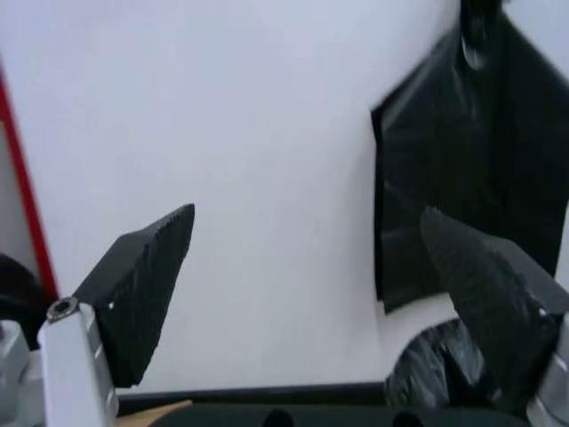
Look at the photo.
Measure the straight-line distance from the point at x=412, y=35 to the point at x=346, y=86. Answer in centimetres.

11.4cm

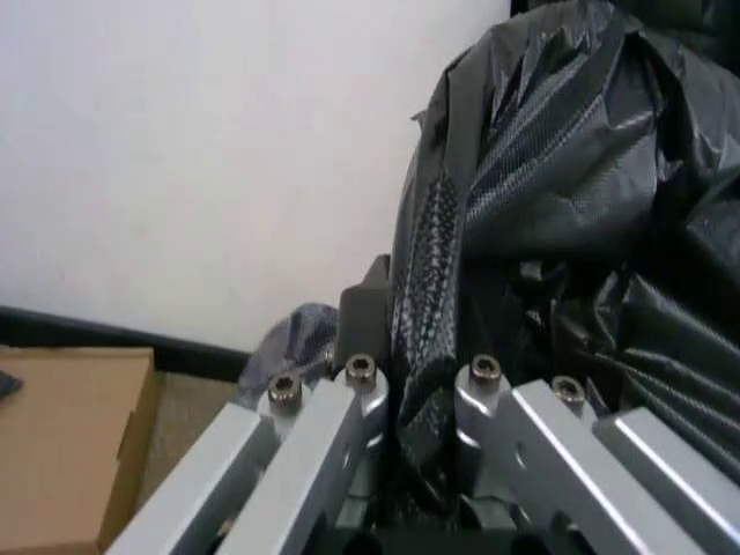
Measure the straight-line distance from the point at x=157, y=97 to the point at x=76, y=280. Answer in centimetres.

24.0cm

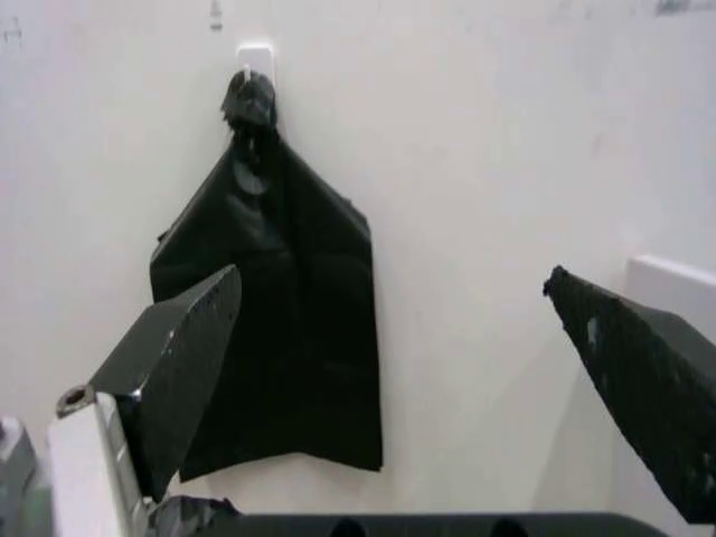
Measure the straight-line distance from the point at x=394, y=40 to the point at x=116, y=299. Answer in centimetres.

48.3cm

